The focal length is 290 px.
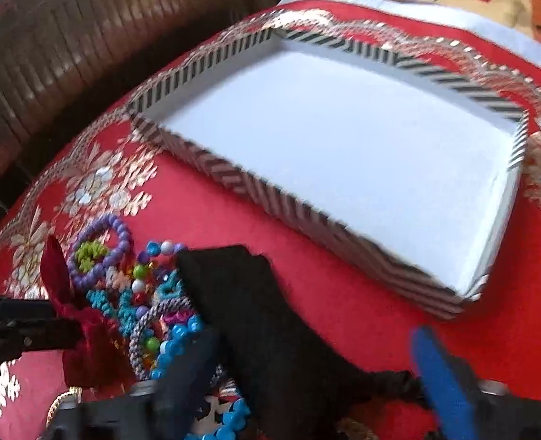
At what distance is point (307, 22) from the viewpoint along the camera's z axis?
37.4 cm

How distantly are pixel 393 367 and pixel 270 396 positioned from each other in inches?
2.78

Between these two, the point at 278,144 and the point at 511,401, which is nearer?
the point at 511,401

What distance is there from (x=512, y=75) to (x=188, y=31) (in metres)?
0.591

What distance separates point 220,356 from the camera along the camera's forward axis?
0.098 m

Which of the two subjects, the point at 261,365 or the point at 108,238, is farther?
the point at 108,238

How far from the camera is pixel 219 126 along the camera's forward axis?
263 millimetres

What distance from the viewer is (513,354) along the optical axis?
0.112m

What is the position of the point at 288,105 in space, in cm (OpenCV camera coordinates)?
(1.5, -11.1, 26.7)

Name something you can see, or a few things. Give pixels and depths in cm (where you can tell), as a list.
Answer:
- blue bead bracelet (217, 435)
- dark red velvet bow (92, 348): 12.9 cm
- shallow striped box (291, 195): 15.3 cm
- black fabric headband (273, 332): 11.1 cm

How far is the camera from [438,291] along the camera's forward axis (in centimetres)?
11.8

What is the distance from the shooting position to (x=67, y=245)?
219mm

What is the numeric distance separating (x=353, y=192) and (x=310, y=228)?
5.0 cm

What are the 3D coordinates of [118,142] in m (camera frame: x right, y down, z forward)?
(-0.174, -0.090, 0.292)

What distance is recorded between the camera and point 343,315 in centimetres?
14.8

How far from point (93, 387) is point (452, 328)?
22.6 centimetres

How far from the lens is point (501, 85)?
240 mm

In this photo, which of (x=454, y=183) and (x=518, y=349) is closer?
(x=518, y=349)
